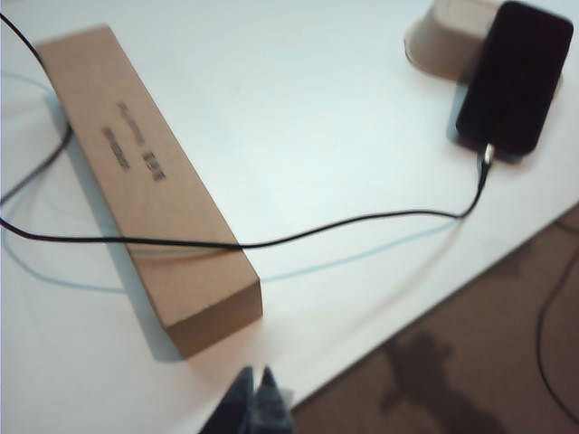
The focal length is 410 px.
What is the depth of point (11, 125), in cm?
39.6
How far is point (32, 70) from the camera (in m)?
0.434
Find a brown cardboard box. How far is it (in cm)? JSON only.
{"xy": [204, 291], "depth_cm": 26.0}
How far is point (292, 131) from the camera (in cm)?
42.6
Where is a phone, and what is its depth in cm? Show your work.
Position in the image: (526, 47)
Opposite edges: (478, 65), (553, 92)
Span in the image = sqrt((553 - 478)**2 + (92 - 65)**2) = 80 px
True span ~ 8.2 cm
Distance = focal length * true span / span in the image = 410 * 8.2 / 80 = 42.0 cm
